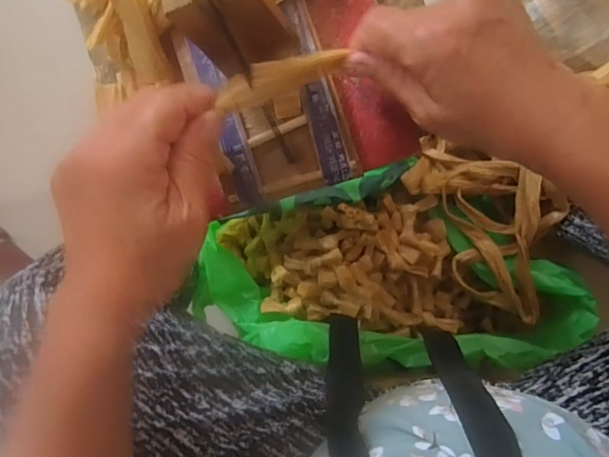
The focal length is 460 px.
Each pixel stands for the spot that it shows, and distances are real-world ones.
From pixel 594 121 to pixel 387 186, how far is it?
1.198 ft

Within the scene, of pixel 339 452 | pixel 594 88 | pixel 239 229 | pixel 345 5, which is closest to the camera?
pixel 594 88

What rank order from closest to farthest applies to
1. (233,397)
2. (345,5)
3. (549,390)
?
(345,5) → (233,397) → (549,390)

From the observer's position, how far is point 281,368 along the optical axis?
0.409 meters

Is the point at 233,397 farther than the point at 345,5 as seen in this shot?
Yes

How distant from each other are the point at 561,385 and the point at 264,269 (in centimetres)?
34.9

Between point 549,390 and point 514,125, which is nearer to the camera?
point 514,125

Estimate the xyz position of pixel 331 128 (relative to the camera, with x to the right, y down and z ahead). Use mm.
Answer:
(17, -61, 269)

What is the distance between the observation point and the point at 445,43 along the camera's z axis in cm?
20.4

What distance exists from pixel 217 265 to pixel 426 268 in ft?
0.842

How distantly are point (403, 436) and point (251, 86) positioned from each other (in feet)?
0.816

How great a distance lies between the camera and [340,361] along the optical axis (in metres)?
0.438

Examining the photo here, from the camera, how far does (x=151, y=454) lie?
327 mm

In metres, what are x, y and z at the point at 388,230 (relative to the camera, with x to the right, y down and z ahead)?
(0.107, 0.001, 0.573)

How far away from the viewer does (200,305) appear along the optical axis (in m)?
0.615

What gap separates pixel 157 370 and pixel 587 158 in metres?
0.306

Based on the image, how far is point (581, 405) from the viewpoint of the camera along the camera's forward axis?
385mm

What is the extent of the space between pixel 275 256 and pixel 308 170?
322mm

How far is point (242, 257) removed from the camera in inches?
24.85

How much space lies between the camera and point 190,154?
0.228m

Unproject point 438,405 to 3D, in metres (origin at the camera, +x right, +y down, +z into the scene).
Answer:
(0.099, 0.129, 0.340)

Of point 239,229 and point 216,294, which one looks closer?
point 216,294

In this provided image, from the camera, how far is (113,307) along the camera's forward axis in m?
0.218
